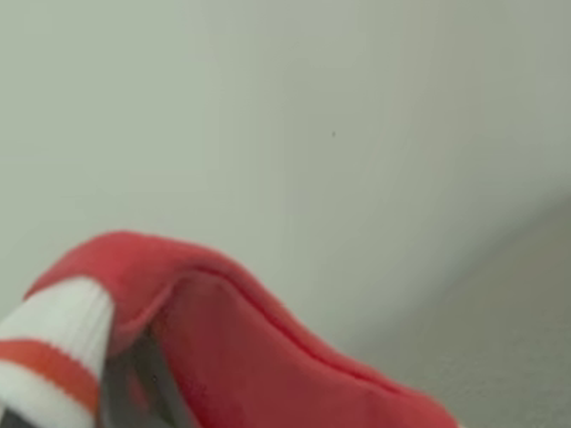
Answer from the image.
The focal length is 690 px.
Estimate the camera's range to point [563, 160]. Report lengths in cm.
It's 145.4 centimeters away.
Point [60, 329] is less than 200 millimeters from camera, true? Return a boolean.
true
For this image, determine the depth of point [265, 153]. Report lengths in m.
Around 0.824 meters.
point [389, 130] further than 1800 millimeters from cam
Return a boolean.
false
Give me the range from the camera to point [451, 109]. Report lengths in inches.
Depth: 44.9 inches.
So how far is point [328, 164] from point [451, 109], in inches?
About 12.1 inches, straight-line.
